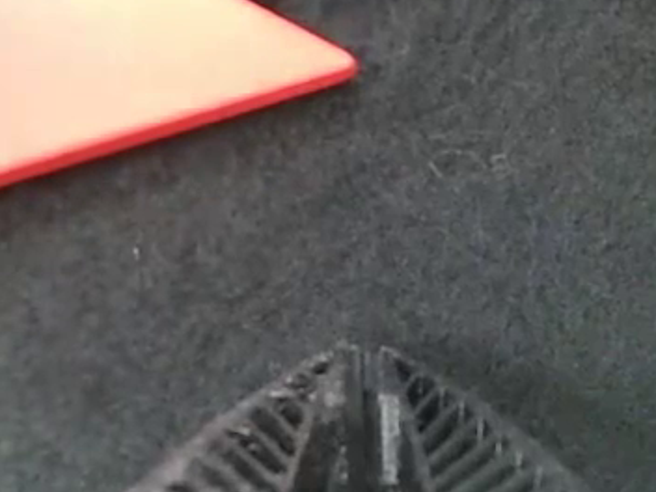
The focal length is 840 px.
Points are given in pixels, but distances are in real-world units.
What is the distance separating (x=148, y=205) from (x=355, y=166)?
0.107 ft

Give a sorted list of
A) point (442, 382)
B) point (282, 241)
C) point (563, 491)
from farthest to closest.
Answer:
point (282, 241) > point (442, 382) > point (563, 491)

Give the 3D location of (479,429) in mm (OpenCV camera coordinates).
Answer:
(19, 23, 105)

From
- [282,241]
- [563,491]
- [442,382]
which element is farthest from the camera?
[282,241]

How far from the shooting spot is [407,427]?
0.11 m

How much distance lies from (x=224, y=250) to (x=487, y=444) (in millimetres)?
53

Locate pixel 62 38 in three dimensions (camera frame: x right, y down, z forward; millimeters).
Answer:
(-38, -30, 128)

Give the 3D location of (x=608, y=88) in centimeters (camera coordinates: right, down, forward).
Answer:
(4.8, -2.7, 14.2)

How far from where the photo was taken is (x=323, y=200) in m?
0.14

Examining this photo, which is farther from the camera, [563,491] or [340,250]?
[340,250]

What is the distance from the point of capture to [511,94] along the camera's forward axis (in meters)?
0.14

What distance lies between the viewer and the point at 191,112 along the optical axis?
12.9 cm

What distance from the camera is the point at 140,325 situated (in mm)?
129

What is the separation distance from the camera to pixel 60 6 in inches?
5.07

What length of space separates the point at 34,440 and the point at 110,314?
0.067 feet

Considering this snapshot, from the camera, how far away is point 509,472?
9.7 cm

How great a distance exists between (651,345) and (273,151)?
0.231 feet

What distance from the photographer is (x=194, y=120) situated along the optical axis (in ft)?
0.43

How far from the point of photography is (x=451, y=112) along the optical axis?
140 millimetres

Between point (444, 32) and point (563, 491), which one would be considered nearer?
point (563, 491)

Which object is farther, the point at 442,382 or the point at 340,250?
the point at 340,250

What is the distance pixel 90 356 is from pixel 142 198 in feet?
0.08
